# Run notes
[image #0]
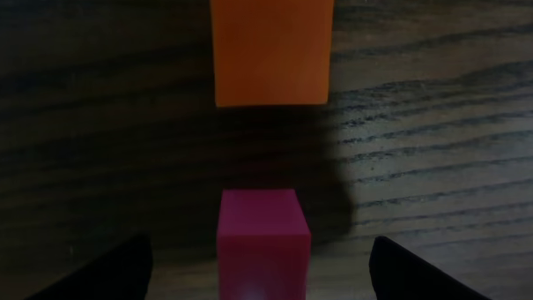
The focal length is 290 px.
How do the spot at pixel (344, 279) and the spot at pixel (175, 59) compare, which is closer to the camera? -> The spot at pixel (175, 59)
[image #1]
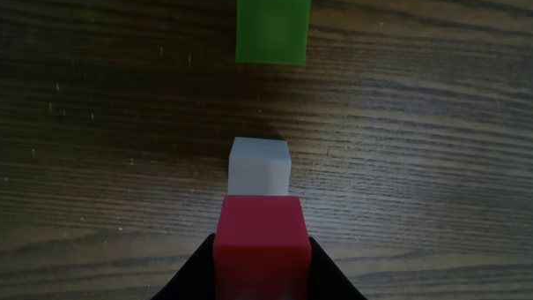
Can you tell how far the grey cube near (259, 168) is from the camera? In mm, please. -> Approx. 119 millimeters
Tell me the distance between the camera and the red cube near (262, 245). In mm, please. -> Approx. 76 millimeters
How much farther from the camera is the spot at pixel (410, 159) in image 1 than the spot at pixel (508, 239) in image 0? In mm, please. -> 28 millimeters
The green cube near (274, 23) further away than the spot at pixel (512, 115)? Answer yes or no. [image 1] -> No
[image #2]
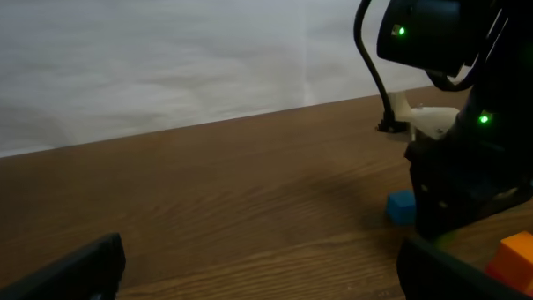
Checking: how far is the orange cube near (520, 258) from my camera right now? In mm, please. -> Approx. 230 millimeters
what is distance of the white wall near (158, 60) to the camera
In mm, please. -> Approx. 554 millimeters
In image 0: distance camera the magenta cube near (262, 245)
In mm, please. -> Approx. 76 millimeters
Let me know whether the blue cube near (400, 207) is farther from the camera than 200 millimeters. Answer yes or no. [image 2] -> Yes
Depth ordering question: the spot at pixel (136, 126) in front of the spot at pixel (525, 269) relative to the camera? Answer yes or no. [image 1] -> Yes
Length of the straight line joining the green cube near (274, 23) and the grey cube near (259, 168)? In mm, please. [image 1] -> Approx. 56 millimeters
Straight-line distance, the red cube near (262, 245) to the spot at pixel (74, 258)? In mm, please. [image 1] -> Approx. 146 millimeters
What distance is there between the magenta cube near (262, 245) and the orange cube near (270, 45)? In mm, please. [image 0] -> Approx. 50 millimeters
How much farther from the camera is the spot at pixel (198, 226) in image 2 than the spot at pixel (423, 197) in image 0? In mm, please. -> 248 millimeters
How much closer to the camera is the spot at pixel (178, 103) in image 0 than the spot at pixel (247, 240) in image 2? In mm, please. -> 243 millimeters
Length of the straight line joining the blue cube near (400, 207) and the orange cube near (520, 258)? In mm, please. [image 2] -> Approx. 112 millimeters
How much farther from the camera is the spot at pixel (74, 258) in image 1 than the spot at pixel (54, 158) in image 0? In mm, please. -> 72 millimeters
